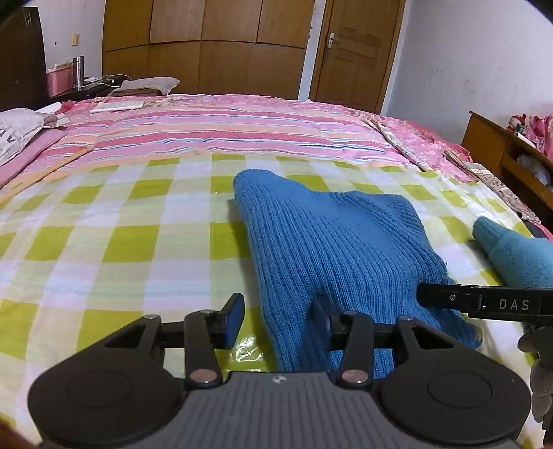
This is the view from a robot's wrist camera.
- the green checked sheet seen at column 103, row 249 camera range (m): 0.214
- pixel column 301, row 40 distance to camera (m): 1.583
